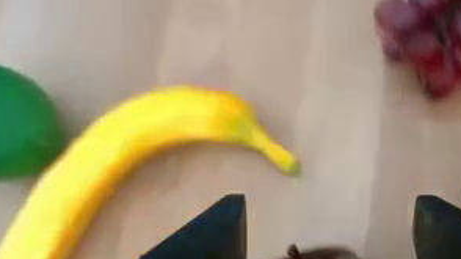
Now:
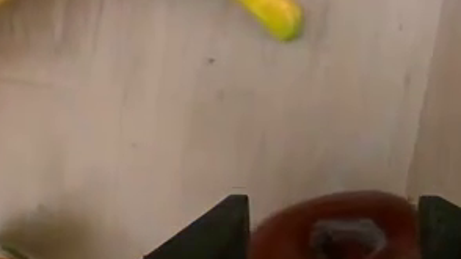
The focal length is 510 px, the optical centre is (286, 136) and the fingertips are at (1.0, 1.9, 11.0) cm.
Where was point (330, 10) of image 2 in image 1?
[315, 161]
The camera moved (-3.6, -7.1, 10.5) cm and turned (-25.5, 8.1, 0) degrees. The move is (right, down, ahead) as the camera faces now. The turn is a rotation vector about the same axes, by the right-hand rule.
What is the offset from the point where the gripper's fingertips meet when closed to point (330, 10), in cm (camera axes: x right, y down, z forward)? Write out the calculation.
Same point in image 1: (315, 161)
Lens distortion: small
Corrected for the turn = (315, 161) rotated by (25.5, -8.1, 0) degrees = (241, -78)
Parallax in x = 241 - 330 = -89 px
Pixels from centre = 241 - 286 = -45 px
Depth = (focal length * move right - pixels from centre * move ahead) / parallax = (510 * (-3.6) - (-45) * 10.5) / (-89) = (-1836 - (-472.5)) / (-89) = -1363.5 / (-89) = 15.3 cm
Right of the camera = (x - centre x) * depth / focal length = (330 - 286) * 15.3 / 510 = 1.3 cm
Down from the camera = (y - centre y) * depth / focal length = (10 - 136) * 15.3 / 510 = -3.8 cm
Offset = (right, down, depth) - fingertips = (1.3, -3.8, 15.3) - (1.0, 1.9, 11.0) = (0.3, -5.7, 4.3) cm
Between the fingers? no
